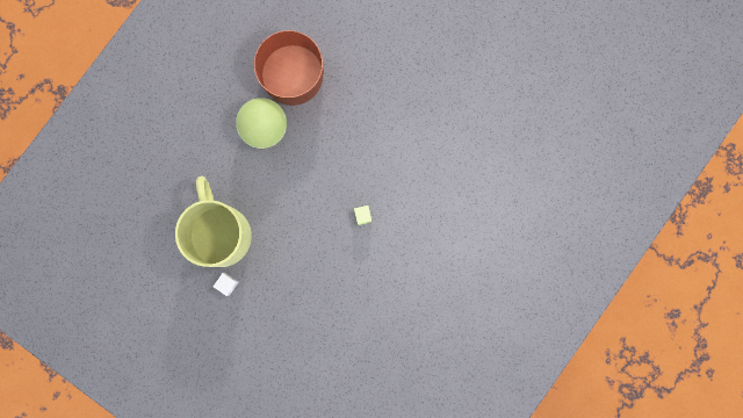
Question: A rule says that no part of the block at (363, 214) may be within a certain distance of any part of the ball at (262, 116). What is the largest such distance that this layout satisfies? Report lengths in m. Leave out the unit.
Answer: 0.13

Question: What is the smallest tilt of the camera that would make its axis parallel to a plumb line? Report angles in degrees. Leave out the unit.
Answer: 5

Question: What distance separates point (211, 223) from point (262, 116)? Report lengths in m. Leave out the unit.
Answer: 0.17

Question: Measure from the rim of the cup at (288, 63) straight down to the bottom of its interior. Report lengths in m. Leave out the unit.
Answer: 0.06

